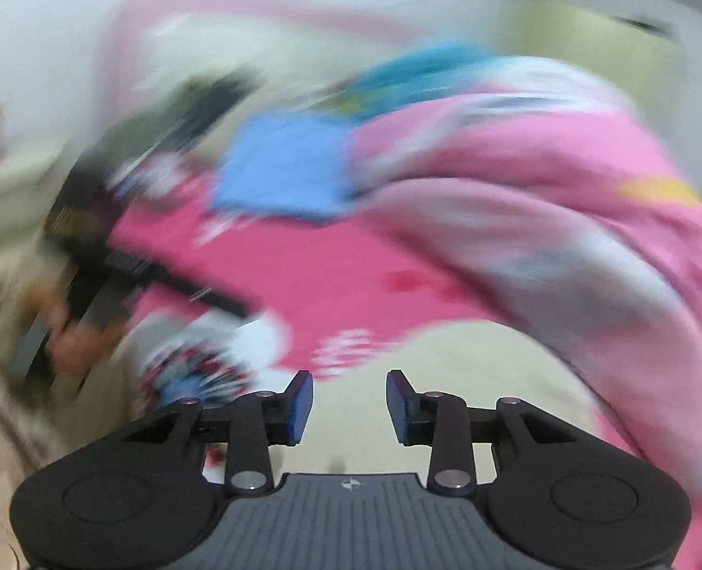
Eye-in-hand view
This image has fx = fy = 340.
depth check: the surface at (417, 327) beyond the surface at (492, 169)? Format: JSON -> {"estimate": false}
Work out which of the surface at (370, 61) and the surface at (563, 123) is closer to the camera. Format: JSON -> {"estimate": "surface at (563, 123)"}
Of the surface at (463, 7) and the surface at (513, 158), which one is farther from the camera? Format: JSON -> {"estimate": "surface at (463, 7)"}
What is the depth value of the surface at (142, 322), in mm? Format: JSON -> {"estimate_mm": 337}
